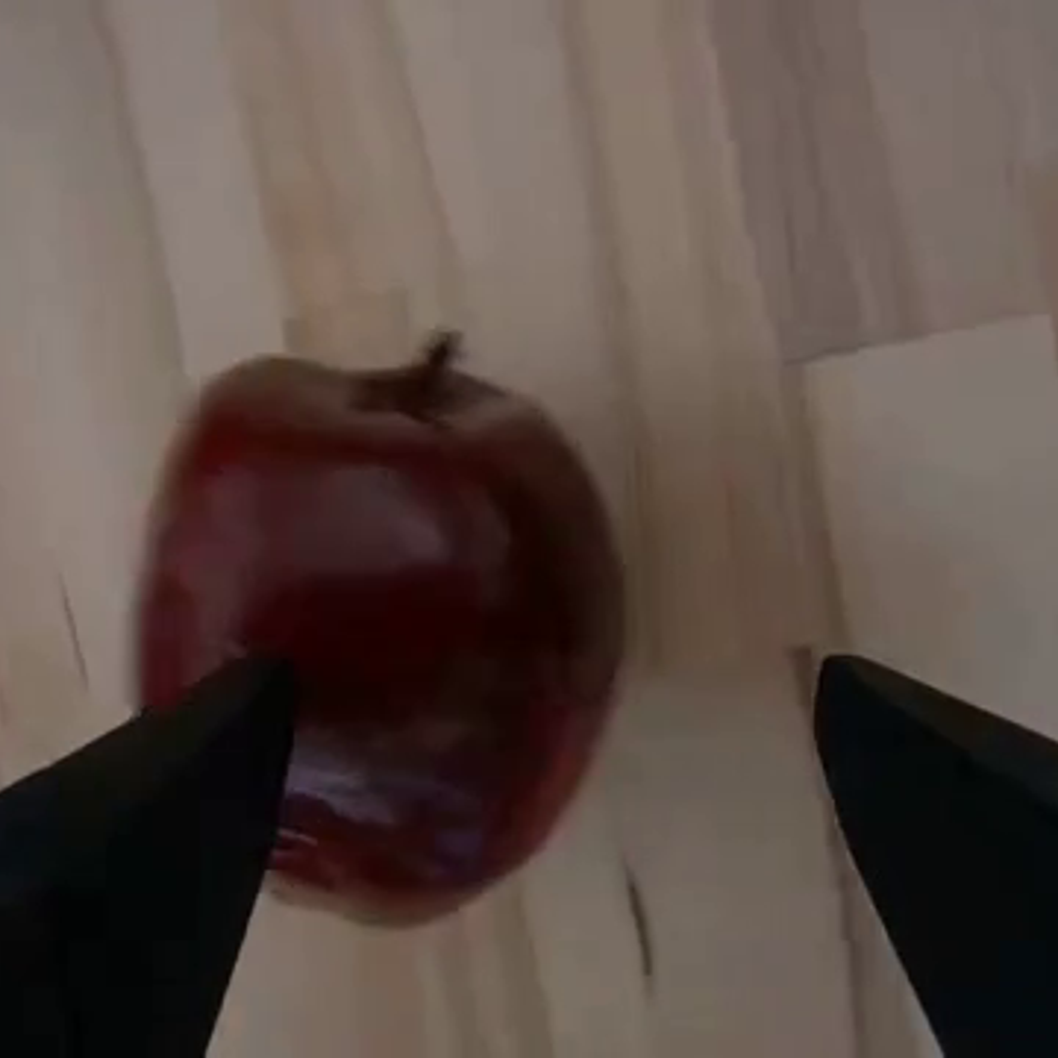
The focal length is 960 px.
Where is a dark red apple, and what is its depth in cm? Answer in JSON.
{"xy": [380, 539], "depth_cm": 11.4}
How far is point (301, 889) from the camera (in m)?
0.127
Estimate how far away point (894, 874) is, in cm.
9.4
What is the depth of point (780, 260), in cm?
17.2
